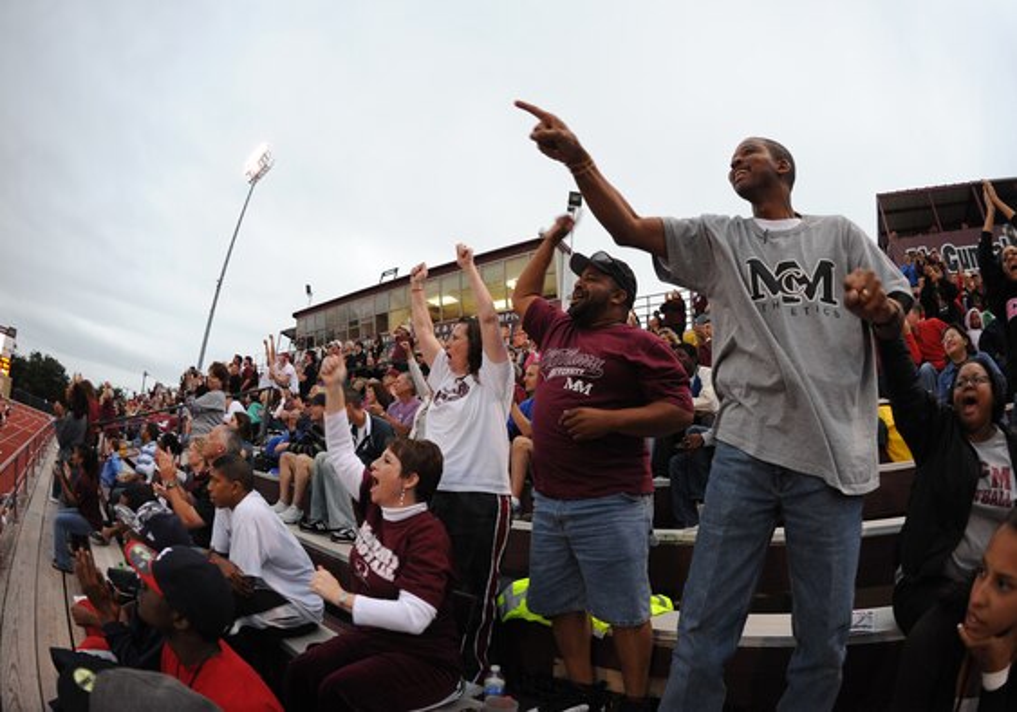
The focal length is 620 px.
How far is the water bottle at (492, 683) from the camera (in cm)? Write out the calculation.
Edges: (496, 664), (493, 697)
True span ≈ 13.2 cm
Span in the image = √((496 − 493)² + (697 − 664)²) = 33 px
Depth = focal length × true span / span in the image = 620 × 13.2 / 33 = 248.0 cm
